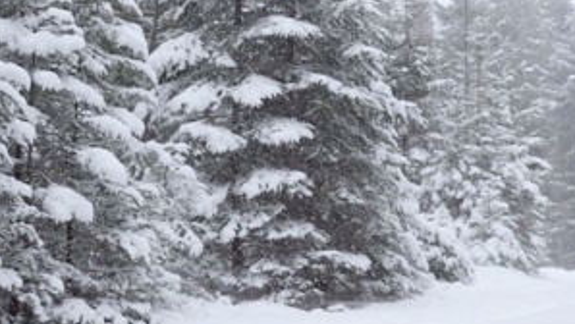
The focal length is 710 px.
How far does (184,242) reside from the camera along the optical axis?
1166 cm

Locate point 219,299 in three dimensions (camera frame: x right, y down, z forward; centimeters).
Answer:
(-119, 245, 1281)

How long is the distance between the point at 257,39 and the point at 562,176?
31.0 m

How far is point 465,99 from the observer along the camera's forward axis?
26.7 meters

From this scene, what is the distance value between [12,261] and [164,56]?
5092 mm

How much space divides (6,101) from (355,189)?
6.78m

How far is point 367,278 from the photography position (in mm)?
14086

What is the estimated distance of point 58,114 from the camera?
1109cm

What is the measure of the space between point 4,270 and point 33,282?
3.05 ft

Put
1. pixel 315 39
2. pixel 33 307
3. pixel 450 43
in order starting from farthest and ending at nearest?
pixel 450 43
pixel 315 39
pixel 33 307

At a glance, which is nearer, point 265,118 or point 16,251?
point 16,251

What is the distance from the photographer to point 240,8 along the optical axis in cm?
1400

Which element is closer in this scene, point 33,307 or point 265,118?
point 33,307

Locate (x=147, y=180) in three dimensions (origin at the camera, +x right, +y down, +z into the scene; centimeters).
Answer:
(-241, 33, 1296)

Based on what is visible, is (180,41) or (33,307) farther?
(180,41)

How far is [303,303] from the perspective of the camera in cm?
1285

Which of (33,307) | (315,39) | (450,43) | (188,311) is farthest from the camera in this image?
(450,43)

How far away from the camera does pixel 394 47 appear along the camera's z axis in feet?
67.3

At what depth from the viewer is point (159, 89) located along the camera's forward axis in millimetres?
14423

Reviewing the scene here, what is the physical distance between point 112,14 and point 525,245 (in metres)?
20.7

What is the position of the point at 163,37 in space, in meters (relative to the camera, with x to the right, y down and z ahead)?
(-3.02, -3.07, 18.41)

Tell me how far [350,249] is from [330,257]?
948mm

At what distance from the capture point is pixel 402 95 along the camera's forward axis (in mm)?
20969
